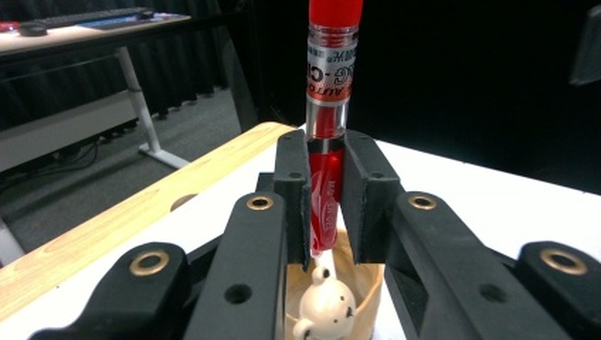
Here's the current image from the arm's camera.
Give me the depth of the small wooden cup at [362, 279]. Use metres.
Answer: 0.204 metres
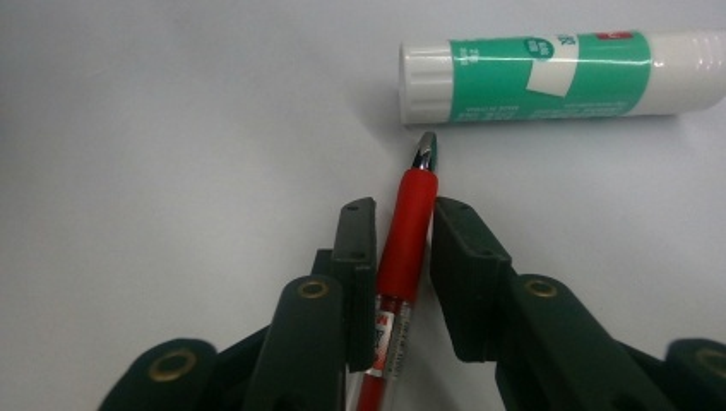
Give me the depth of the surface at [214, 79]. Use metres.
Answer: 0.137 metres
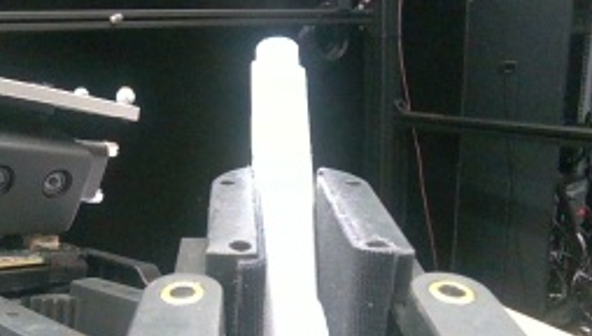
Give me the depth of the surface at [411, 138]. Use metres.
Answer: 1.566 metres
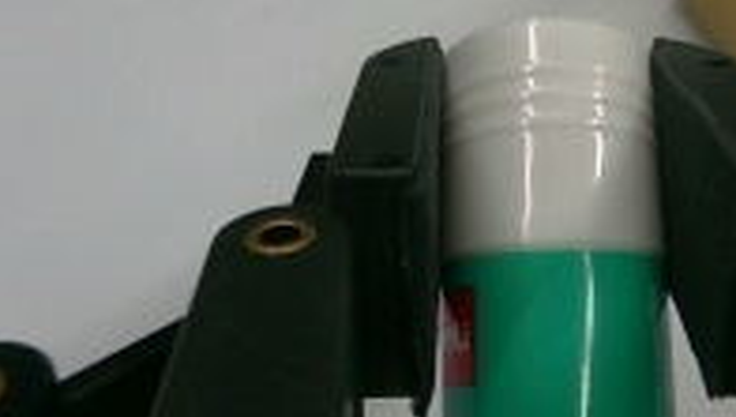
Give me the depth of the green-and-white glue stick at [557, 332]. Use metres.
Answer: 0.085 metres
